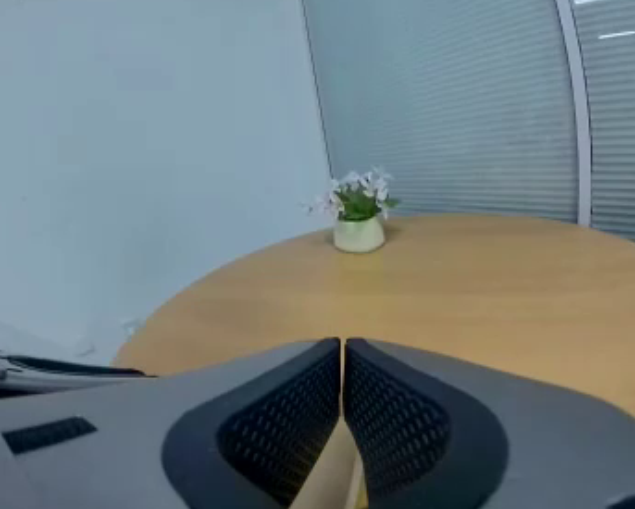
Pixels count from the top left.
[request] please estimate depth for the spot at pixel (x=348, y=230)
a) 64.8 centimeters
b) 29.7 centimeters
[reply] a
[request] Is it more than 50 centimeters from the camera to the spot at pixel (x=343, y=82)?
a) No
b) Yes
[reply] b
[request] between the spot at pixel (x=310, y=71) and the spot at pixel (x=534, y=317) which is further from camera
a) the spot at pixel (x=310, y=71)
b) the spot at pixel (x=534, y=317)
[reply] a
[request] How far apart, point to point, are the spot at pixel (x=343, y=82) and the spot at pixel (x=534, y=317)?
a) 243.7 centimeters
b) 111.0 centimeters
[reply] b
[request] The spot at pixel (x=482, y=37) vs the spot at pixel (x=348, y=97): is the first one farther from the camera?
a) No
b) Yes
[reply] a
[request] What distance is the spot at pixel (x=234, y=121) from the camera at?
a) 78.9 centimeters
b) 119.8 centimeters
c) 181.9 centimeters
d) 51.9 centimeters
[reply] b
